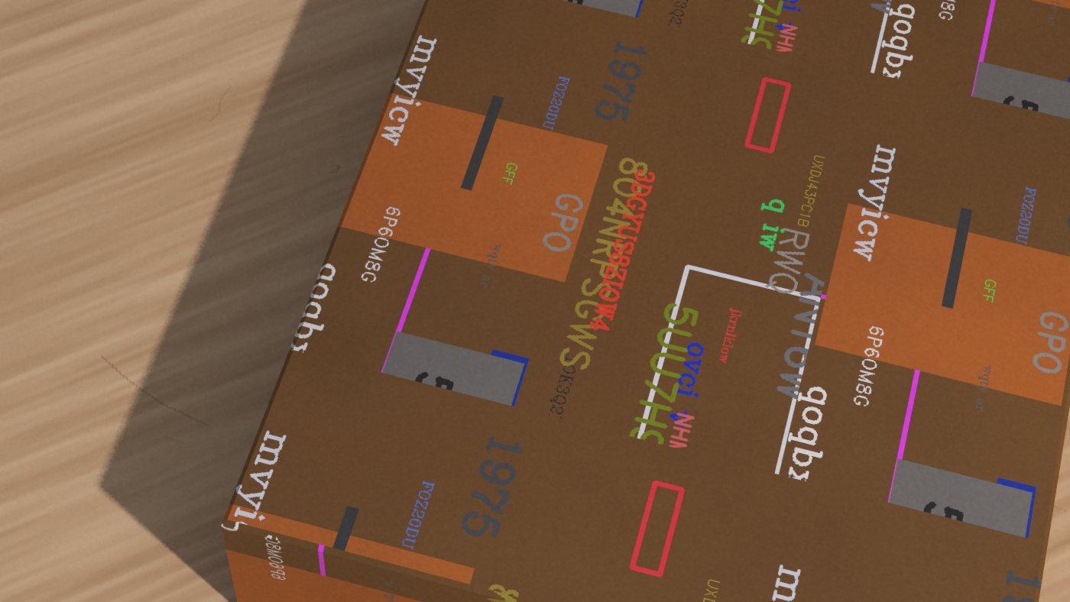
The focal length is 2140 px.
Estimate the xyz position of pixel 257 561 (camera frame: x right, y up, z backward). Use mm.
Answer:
(-44, -41, -339)

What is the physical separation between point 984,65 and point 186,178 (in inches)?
5.88

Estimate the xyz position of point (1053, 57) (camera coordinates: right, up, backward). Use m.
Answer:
(0.093, 0.044, -0.384)

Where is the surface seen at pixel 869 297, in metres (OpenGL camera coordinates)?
(0.056, 0.001, -0.356)

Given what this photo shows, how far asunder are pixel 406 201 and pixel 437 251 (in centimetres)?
1.1

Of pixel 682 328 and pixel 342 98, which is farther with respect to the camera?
pixel 342 98

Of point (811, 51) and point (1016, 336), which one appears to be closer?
point (1016, 336)

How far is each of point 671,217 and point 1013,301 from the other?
59mm

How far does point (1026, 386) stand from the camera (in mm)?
348

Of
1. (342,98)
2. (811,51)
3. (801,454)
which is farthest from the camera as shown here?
(342,98)

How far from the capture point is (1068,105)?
37.9 cm

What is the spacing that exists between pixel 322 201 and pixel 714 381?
0.095 meters

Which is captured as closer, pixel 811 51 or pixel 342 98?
pixel 811 51

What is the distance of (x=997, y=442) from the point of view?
0.342 meters

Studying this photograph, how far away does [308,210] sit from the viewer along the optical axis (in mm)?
402

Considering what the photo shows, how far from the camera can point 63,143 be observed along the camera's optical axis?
0.408 meters

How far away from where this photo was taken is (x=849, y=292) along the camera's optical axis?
0.356 metres

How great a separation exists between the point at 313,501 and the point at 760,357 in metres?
0.076

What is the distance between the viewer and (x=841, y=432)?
1.123 feet

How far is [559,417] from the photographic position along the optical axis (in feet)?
1.121

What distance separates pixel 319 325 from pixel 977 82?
0.126 m

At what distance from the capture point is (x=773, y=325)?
0.352 m

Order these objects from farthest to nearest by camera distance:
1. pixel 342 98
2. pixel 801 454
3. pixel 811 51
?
pixel 342 98 > pixel 811 51 > pixel 801 454
